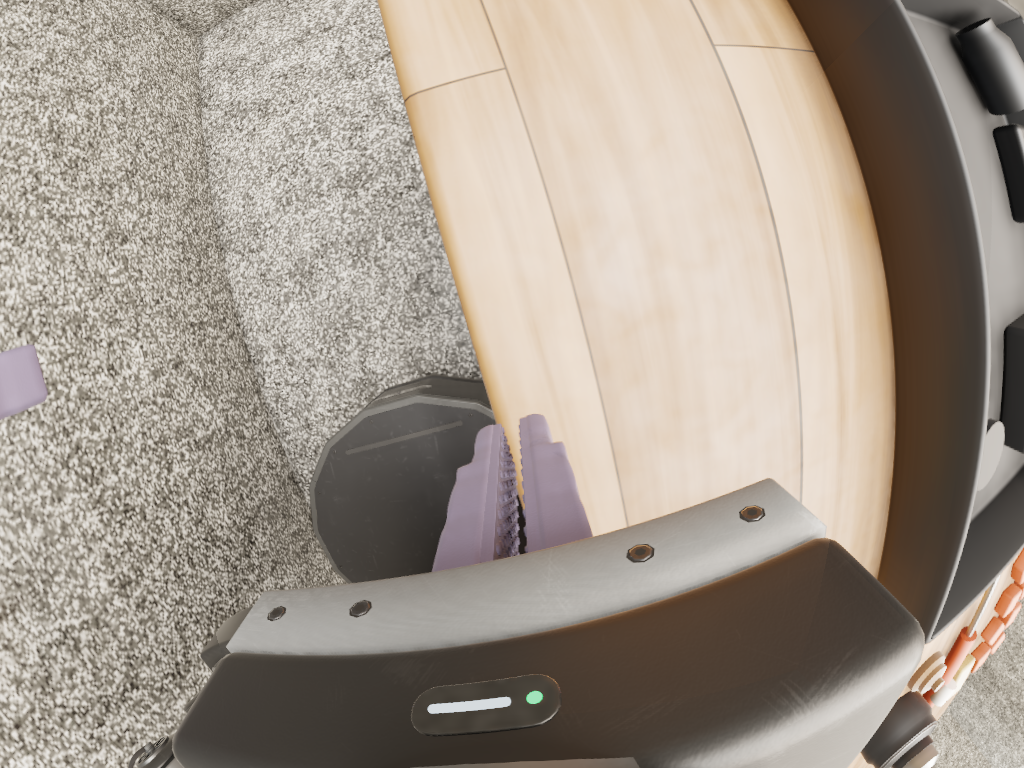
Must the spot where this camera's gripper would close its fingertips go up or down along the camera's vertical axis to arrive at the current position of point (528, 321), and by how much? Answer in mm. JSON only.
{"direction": "up", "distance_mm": 59}

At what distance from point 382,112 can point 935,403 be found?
1.148 meters

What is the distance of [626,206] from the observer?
203 mm

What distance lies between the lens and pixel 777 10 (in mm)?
166

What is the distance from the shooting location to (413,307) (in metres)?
0.981

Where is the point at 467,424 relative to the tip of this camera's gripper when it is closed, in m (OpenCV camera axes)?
(-0.086, 0.049, 0.600)

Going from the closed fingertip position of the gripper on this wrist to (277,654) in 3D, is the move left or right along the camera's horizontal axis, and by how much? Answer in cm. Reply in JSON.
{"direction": "left", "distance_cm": 4.4}

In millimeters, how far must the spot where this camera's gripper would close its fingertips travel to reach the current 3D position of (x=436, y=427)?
620

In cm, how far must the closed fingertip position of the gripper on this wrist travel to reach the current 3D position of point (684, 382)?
10.6

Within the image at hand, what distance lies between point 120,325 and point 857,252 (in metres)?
1.046

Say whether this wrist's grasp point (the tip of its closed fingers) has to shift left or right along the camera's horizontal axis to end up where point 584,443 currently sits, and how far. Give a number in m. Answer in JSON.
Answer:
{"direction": "right", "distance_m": 0.038}

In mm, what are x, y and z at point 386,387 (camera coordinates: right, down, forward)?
(-314, 9, 1024)

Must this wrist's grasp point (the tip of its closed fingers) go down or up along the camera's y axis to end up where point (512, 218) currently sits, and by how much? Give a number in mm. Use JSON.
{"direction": "up", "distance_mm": 111}

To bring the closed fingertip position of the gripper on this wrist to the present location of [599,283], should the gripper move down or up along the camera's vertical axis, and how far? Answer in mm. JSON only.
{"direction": "up", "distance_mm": 79}

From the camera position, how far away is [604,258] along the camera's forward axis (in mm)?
209

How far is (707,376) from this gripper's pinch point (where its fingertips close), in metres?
0.120

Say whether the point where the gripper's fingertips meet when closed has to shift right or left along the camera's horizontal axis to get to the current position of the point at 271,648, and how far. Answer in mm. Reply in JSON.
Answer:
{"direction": "left", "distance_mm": 46}

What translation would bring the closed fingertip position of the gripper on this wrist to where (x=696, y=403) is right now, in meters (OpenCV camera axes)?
(0.104, -0.015, 0.043)

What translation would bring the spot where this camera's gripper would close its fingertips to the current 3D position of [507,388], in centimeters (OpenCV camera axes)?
(-0.5, -2.4, 4.1)

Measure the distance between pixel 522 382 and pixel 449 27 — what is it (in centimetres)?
21.1
